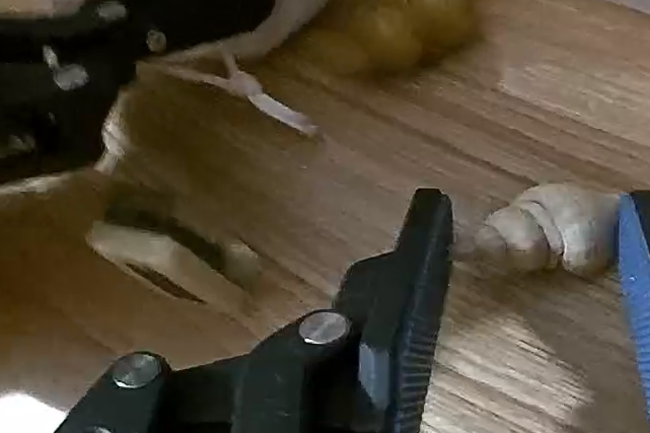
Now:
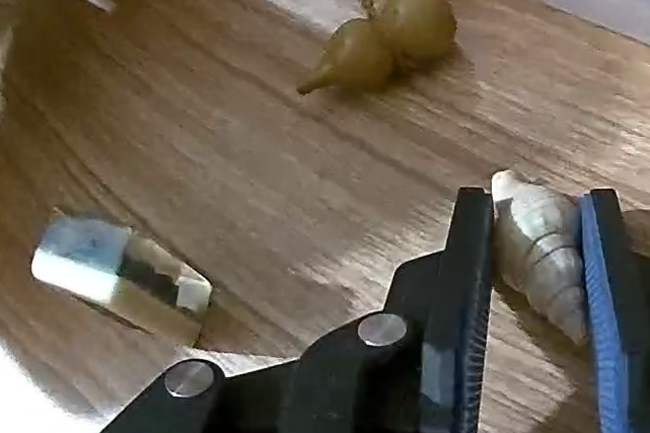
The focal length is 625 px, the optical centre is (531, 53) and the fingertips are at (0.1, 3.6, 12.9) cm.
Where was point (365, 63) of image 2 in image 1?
[395, 50]
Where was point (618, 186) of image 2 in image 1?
[628, 144]
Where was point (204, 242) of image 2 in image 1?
[249, 218]
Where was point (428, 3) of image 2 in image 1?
out of view
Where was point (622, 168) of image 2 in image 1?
[631, 127]
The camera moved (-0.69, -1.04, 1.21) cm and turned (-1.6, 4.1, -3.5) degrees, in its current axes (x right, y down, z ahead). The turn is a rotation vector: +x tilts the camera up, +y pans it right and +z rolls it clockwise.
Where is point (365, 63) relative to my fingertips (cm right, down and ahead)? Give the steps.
In image 1: (395, 50)
Lens distortion: small
Corrected for the turn = (395, 50) rotated by (1.6, -4.1, 3.5) degrees = (348, 22)
Parallax in y = 22 - 63 = -41 px
Pixels from centre = 22 - 53 = -31 px
Depth = (focal length × move down - pixels from centre × move ahead) / parallax = (625 × (-1.04) - (-31) × 1.21) / (-41) = (-650 - (-37.51)) / (-41) = -612.49 / (-41) = 14.9 cm
Right of the camera = (x - centre x) × depth / focal length = (365 - 531) × 14.9 / 625 = -4.0 cm
Down from the camera = (y - centre y) × depth / focal length = (63 - 53) × 14.9 / 625 = 0.2 cm
From the fingertips = (right, down, depth) - fingertips = (-4.0, 0.2, 14.9) - (0.1, 3.6, 12.9) = (-4.1, -3.4, 2.0) cm
Is that point where the fingertips would close? no
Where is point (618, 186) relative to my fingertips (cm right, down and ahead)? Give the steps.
In image 1: (628, 144)
Lens distortion: small
Corrected for the turn = (628, 144) rotated by (1.6, -4.1, 3.5) degrees = (577, 130)
Parallax in y = 130 - 186 = -56 px
Pixels from centre = 130 - 53 = 77 px
Depth = (focal length × move down - pixels from centre × move ahead) / parallax = (625 × (-1.04) - 77 × 1.21) / (-56) = (-650 - 93.17) / (-56) = -743.17 / (-56) = 13.3 cm
Right of the camera = (x - centre x) × depth / focal length = (618 - 531) × 13.3 / 625 = 1.9 cm
Down from the camera = (y - centre y) × depth / focal length = (186 - 53) × 13.3 / 625 = 2.8 cm
From the fingertips = (right, down, depth) - fingertips = (1.9, 2.8, 13.3) - (0.1, 3.6, 12.9) = (1.8, -0.8, 0.4) cm
Is that point where the fingertips would close? maybe
